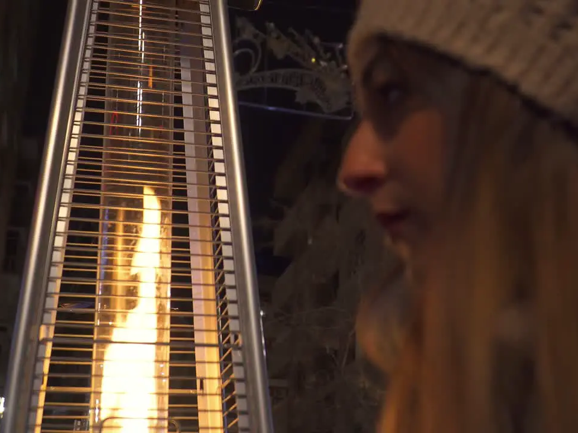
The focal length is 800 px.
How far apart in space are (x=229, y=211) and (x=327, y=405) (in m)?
4.29

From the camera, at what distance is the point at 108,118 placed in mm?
1428

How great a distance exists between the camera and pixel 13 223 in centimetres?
1066

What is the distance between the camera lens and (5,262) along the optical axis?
1054cm

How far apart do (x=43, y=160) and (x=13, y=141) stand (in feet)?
29.7

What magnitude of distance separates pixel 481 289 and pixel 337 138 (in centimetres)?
560

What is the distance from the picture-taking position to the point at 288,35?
407 cm

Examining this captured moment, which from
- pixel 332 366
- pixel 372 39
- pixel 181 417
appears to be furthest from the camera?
pixel 332 366

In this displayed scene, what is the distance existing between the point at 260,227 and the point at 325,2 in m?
2.32

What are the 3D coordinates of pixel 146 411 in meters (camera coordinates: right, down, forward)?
(-0.21, 0.29, 1.19)

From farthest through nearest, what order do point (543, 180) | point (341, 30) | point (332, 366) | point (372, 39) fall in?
point (332, 366) > point (341, 30) > point (372, 39) > point (543, 180)

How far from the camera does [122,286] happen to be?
4.15 feet

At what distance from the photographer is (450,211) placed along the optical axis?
350mm

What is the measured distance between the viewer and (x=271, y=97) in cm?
418

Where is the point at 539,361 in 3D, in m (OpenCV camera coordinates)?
(0.10, 0.06, 0.31)

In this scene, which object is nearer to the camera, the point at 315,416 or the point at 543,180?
the point at 543,180

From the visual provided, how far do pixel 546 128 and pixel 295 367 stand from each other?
5330mm

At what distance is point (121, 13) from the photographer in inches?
60.2

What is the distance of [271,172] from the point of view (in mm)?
5501

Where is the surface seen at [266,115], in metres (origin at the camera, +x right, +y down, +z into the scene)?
(-0.14, -0.62, 4.90)

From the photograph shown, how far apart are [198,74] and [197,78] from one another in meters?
0.01

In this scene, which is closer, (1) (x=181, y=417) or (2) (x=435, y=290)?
(2) (x=435, y=290)

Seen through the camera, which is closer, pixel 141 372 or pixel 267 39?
pixel 141 372
